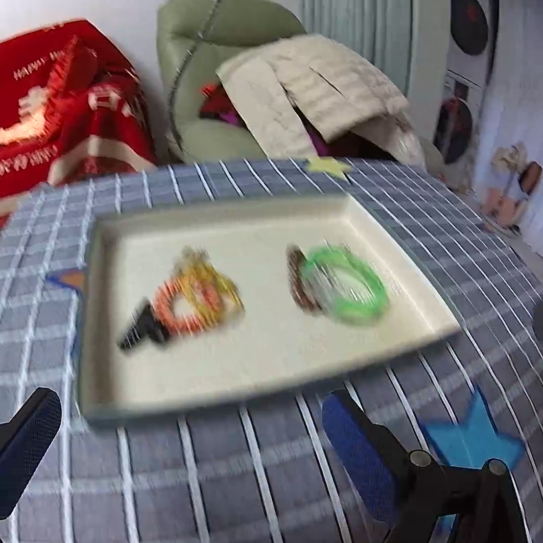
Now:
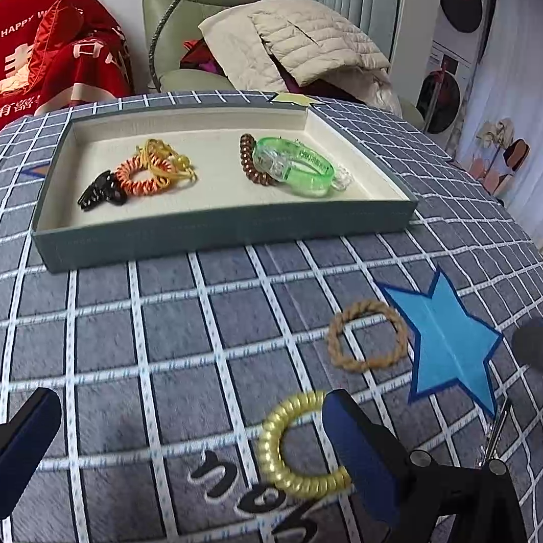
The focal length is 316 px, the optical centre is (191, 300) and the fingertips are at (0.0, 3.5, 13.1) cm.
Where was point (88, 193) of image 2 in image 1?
[127, 332]
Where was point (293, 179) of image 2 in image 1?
[344, 309]
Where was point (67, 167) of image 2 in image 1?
[97, 287]
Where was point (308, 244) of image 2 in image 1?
[355, 385]
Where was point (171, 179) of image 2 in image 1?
[216, 313]
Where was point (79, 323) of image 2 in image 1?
[136, 493]
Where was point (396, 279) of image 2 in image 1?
[436, 411]
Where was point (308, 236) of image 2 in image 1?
[354, 371]
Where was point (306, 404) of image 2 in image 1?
out of view
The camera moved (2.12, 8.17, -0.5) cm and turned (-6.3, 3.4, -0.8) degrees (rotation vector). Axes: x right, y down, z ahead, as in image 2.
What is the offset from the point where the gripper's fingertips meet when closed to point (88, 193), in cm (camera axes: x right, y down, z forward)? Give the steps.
Same point in image 1: (127, 332)
Lens distortion: too large to triangulate
Estimated depth ≈ 22.6 cm
Right of the camera ≈ -8.0 cm
Down from the camera ≈ -8.3 cm
Offset = (right, down, depth) - fingertips = (-8.0, -8.3, 22.6) - (0.0, 3.5, 13.1) = (-8.0, -11.8, 9.5) cm
Between the fingers? no
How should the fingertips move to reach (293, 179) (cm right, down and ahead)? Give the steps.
Same point in image 1: (344, 309)
Lens distortion: too large to triangulate
Estimated depth ≈ 23.2 cm
Right of the camera ≈ 8.2 cm
Down from the camera ≈ -9.8 cm
Offset = (right, down, depth) - fingertips = (8.2, -9.8, 23.2) - (0.0, 3.5, 13.1) = (8.2, -13.3, 10.1) cm
Between the fingers? no
